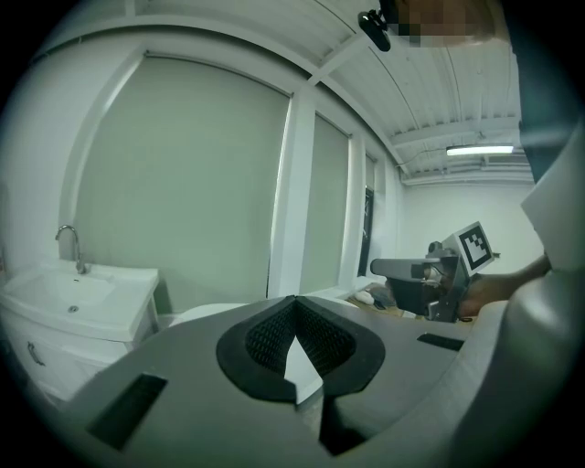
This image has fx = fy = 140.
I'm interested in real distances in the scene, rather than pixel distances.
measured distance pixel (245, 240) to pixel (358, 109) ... 86.9 inches
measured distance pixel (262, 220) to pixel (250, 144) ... 26.0 inches
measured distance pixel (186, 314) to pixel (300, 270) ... 35.4 inches
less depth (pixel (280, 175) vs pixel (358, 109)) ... pixel (280, 175)
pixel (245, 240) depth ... 42.2 inches
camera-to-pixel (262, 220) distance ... 45.2 inches
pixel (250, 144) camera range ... 40.7 inches
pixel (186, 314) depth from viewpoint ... 22.0 inches
